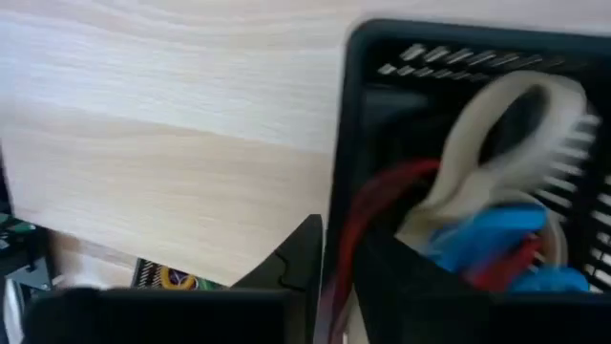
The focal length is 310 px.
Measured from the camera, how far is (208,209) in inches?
8.00

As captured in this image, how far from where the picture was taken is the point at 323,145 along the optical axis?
16.7cm

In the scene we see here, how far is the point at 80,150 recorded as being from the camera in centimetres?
22.4

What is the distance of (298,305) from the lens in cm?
5.0

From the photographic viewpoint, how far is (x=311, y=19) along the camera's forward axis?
5.93 inches

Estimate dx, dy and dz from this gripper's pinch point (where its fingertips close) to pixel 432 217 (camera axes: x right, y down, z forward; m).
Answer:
(0.038, -0.002, 0.008)

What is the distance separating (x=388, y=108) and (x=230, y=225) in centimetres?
12.2

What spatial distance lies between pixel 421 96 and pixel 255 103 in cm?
8.7

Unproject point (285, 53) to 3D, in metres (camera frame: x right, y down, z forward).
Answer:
(-0.010, -0.062, 0.159)

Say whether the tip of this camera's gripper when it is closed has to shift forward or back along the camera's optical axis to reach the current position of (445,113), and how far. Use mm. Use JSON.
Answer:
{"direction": "forward", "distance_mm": 37}

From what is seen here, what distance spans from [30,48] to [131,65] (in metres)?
0.086

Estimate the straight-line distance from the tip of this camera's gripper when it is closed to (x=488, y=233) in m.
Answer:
0.058

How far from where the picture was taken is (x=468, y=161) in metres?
0.119

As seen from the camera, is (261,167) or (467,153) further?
(261,167)

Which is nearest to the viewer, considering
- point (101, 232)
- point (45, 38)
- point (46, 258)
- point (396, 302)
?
point (396, 302)

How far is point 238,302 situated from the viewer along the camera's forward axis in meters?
0.034

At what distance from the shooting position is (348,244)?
9.4 centimetres

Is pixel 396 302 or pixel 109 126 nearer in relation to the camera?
pixel 396 302

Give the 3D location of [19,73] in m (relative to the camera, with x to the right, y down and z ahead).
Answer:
(-0.205, -0.072, 0.220)

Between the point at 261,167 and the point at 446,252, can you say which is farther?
the point at 261,167

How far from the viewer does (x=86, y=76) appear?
0.203 meters

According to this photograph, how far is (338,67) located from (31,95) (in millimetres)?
226

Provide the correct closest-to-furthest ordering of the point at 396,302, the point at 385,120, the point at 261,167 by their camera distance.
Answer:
the point at 396,302, the point at 385,120, the point at 261,167

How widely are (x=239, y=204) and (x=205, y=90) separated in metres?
0.071

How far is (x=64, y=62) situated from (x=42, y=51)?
19 millimetres

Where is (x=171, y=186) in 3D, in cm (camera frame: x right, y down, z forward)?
(-9.1, 0.9, 20.7)

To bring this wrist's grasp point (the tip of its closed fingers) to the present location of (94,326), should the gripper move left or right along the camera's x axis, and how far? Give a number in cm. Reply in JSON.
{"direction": "left", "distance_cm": 3.5}
